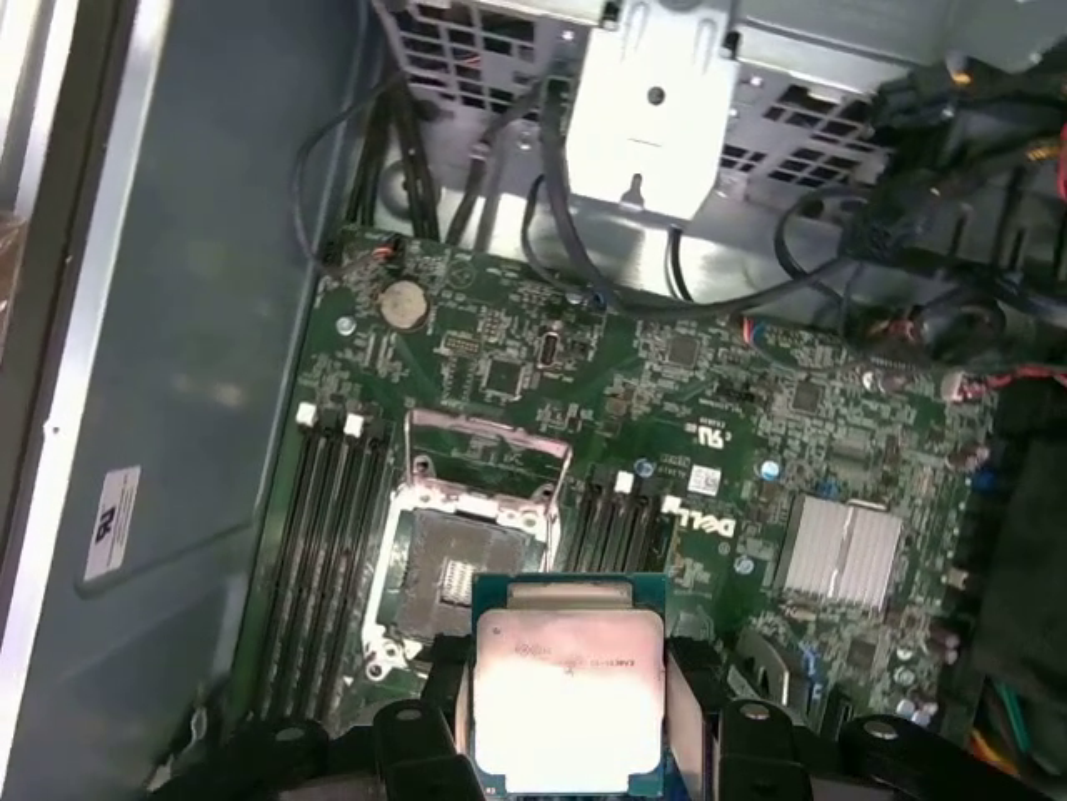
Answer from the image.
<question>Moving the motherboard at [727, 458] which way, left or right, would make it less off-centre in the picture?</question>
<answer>Left</answer>
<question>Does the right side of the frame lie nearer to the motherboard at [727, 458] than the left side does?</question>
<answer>Yes</answer>
